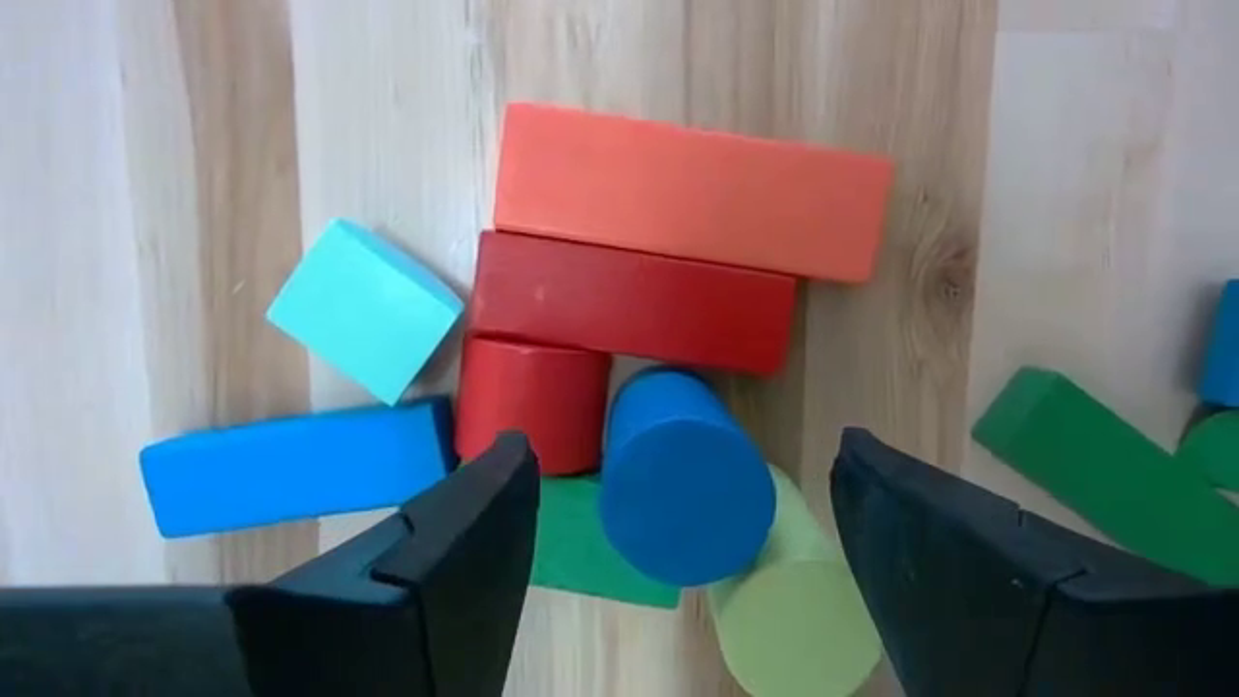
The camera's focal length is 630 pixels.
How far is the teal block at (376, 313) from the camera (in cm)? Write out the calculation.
Physical size ≈ 3.7 cm
Endpoints: (300, 259), (433, 353)
Apparent size = √((433 - 300)² + (353 - 259)²) = 163 px
Depth = focal length · physical size / apparent size = 630 · 3.7 / 163 = 14.3 cm
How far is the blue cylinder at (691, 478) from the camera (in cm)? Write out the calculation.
Physical size ≈ 3.0 cm
Endpoints: (603, 466), (775, 491)
Apparent size = √((775 - 603)² + (491 - 466)²) = 174 px
Depth = focal length · physical size / apparent size = 630 · 3.0 / 174 = 10.9 cm
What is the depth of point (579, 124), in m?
0.142
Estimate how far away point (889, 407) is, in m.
0.165
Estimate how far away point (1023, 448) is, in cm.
15.3
